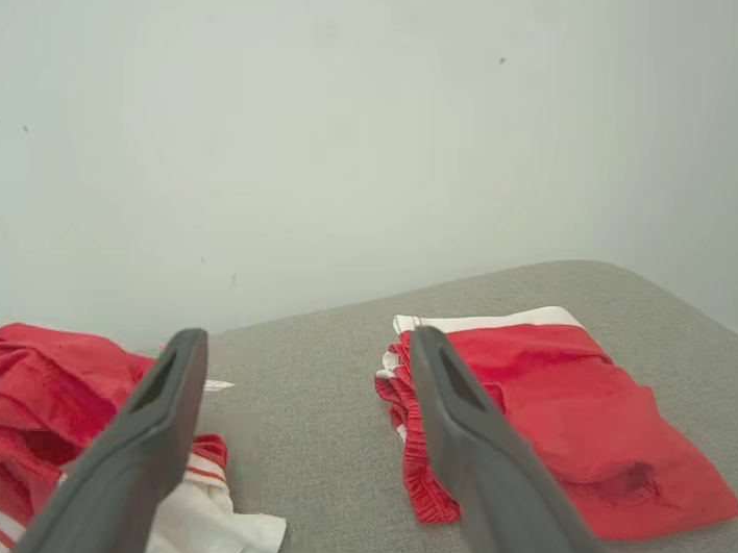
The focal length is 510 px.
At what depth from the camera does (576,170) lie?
67.6 centimetres

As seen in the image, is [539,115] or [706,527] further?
[539,115]

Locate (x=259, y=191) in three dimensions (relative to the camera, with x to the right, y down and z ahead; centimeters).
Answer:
(-13.7, -10.6, 62.5)

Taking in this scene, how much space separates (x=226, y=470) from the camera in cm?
32.8

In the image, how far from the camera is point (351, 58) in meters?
0.584

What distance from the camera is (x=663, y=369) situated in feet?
1.253

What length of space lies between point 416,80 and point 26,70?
441 mm

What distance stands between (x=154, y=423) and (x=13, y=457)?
15.4cm

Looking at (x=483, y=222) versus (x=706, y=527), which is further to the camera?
(x=483, y=222)

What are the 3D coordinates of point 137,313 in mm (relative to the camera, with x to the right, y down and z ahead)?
(-314, 51, 664)

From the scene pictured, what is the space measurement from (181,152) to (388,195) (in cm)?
25.7

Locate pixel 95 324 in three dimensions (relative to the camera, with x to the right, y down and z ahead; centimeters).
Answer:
(-37.0, 6.5, 65.8)

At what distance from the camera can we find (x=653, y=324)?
1.448 ft

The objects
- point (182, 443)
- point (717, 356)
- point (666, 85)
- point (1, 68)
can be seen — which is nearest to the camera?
point (182, 443)

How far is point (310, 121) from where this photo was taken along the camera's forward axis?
1.977 ft

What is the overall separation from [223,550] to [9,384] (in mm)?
146

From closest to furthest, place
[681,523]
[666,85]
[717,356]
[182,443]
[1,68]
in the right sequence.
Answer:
1. [182,443]
2. [681,523]
3. [717,356]
4. [1,68]
5. [666,85]

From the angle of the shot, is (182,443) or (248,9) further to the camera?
(248,9)

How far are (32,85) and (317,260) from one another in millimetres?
389

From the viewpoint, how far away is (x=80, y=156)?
0.577 m

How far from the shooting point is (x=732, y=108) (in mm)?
675

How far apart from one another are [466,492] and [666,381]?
35.1cm

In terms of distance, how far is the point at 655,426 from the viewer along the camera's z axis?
0.279 meters
